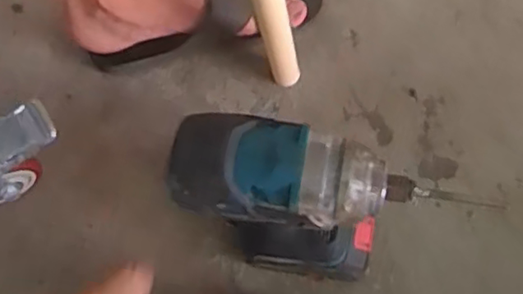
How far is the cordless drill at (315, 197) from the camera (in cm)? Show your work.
Edges: (168, 166), (502, 207)
Actual span ≈ 25.4 cm
Apparent span = sqrt((502 - 168)^2 + (207 - 166)^2) = 337 px
Focal length ≈ 620 px
Depth = focal length * actual span / apparent span = 620 * 25.4 / 337 = 46.7 cm
